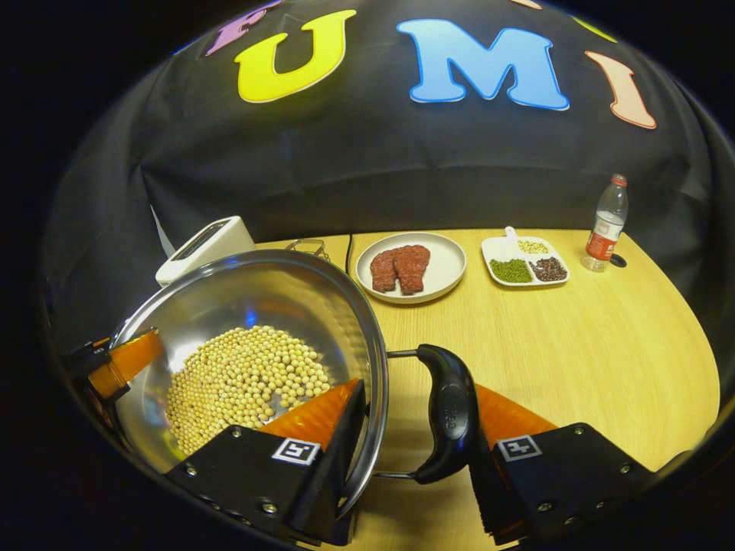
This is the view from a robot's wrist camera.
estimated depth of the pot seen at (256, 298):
23.6 cm
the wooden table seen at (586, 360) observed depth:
21.8 cm
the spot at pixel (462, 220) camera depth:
54.9 cm
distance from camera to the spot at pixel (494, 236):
51.8 cm
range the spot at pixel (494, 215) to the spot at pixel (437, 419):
56.4 cm
